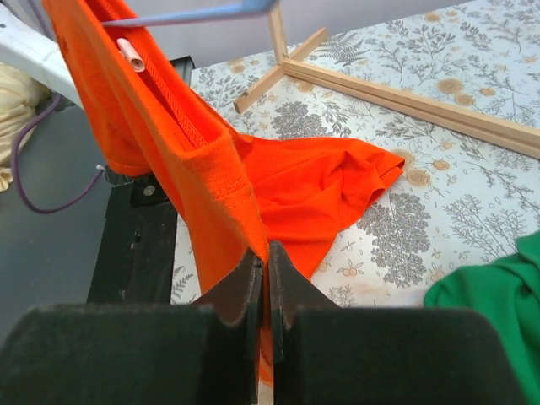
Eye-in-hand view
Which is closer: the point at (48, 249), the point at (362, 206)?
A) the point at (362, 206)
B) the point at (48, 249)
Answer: A)
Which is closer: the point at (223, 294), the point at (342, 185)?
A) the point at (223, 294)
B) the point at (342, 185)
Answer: A)
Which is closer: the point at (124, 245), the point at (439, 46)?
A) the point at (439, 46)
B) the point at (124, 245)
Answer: B)
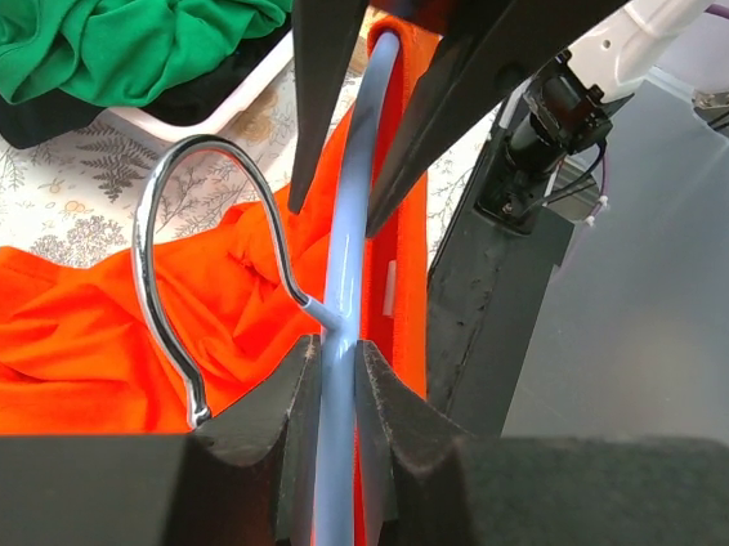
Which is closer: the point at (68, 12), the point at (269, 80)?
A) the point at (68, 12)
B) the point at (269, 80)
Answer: A)
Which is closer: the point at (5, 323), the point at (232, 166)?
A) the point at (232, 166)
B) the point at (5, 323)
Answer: B)
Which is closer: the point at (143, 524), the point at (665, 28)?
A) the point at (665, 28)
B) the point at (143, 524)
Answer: B)
